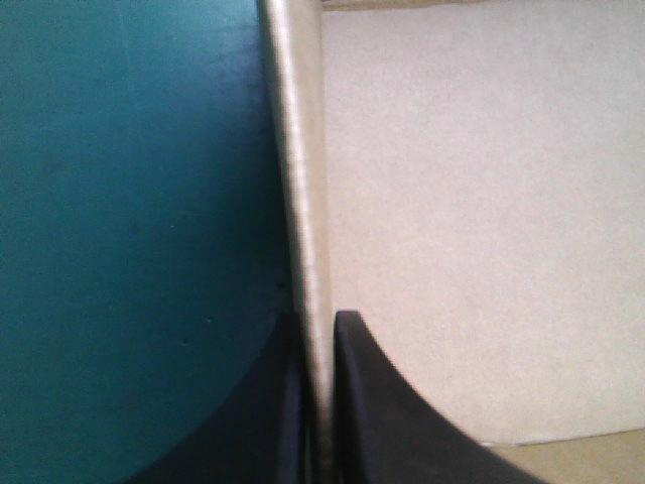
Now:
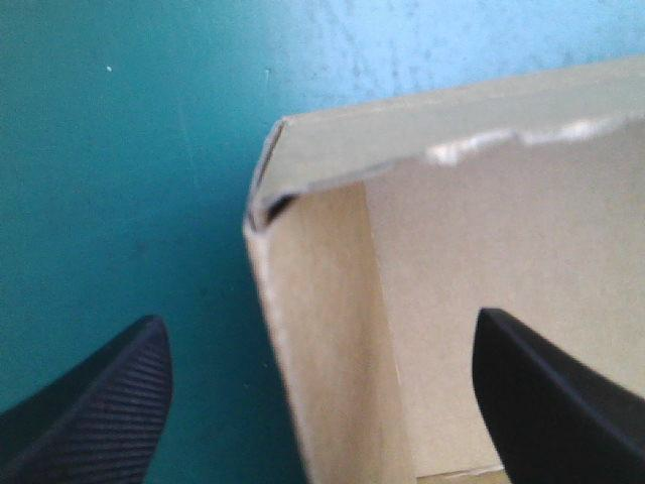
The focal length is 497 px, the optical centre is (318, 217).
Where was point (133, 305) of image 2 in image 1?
[41, 239]
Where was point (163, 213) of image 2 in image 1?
[86, 122]
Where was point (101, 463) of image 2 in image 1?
on the gripper
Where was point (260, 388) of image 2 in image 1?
[201, 349]
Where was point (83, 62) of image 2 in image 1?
out of view
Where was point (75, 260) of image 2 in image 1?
out of view
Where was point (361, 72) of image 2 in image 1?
out of view
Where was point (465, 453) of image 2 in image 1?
hidden
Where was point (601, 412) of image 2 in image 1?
on the gripper
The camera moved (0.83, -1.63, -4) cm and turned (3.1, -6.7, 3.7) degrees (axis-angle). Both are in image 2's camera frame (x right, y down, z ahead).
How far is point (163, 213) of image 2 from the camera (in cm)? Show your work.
Match in image 1: (86, 122)
Lens distortion: small
Without the rotation = (86, 122) rotated by (-3.1, 6.7, -3.7) degrees = (150, 166)
Parallax in y = 166 − 213 = -47 px
Pixels from centre = 166 − 217 = -51 px
Depth = (focal length × move down − pixels from centre × move ahead) / parallax = (497 × (-1.63) − (-51) × (-4)) / (-47) = (-810.11 − 204) / (-47) = -1014.11 / (-47) = 21.6 cm
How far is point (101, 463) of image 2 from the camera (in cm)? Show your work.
Match in image 1: it moves with the camera, so can't triangulate
Estimated depth ≈ 8.5 cm
